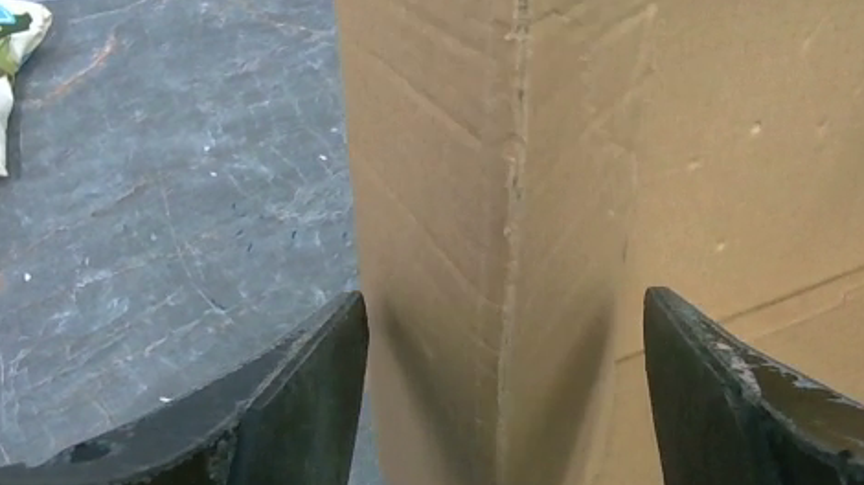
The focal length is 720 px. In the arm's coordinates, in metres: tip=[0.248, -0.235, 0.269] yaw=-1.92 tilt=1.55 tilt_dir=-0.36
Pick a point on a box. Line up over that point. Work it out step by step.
Box: pixel (686, 37)
Spot straight below the gripper: (496, 308)
Error right in the picture ≈ 0.047 m
Error up in the picture ≈ 0.070 m
Picture right, in the arm's axes = (cos(yaw), sin(yaw)) = (cos(-1.92), sin(-1.92)) = (-0.342, -0.940)
Picture up, in the arm's axes = (-sin(yaw), cos(yaw)) = (0.940, -0.342)
Move = error right × picture right + error up × picture up = 0.047 × (-0.342, -0.940) + 0.070 × (0.940, -0.342) = (0.050, -0.068) m
New position = tip + move = (0.248, -0.235) + (0.050, -0.068) = (0.298, -0.303) m
Length of the move = √(0.050² + (-0.068)²) = 0.084 m
Lined up to begin with (within 0.02 m)? 0.084 ≥ 0.02, so no
